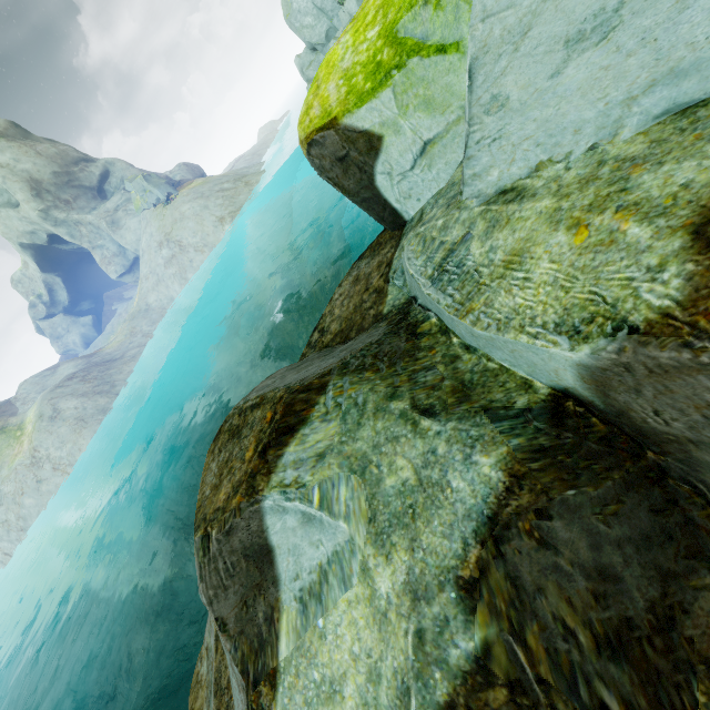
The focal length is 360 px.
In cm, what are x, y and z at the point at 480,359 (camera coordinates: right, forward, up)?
(62, 174, -2)

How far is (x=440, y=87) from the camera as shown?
283 centimetres

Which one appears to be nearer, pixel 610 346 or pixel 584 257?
pixel 610 346

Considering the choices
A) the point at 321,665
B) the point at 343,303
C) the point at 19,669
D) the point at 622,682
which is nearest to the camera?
the point at 622,682

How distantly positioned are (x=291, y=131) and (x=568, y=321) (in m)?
81.4

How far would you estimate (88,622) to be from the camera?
2170 cm

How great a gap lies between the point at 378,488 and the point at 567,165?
1.67 m

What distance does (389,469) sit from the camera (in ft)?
5.41

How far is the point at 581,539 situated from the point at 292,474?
1313 mm

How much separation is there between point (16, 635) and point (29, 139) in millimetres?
57487

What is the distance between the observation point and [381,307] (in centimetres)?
332

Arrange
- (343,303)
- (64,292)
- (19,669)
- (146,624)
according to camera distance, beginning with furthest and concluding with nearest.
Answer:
(64,292), (19,669), (146,624), (343,303)

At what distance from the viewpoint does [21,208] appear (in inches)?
1791

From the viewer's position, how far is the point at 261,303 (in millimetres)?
30734

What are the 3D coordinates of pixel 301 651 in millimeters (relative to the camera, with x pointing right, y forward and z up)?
(-252, 1665, -1392)

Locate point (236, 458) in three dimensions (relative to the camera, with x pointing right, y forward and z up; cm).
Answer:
(-77, 230, -67)

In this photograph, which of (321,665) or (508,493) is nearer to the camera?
(508,493)

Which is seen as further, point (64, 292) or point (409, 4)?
point (64, 292)

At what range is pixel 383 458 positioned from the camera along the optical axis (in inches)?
66.7

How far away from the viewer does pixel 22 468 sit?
2727cm

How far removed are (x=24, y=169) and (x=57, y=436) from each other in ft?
127

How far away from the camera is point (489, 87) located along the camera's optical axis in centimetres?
165

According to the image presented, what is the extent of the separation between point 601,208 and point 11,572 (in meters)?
39.3
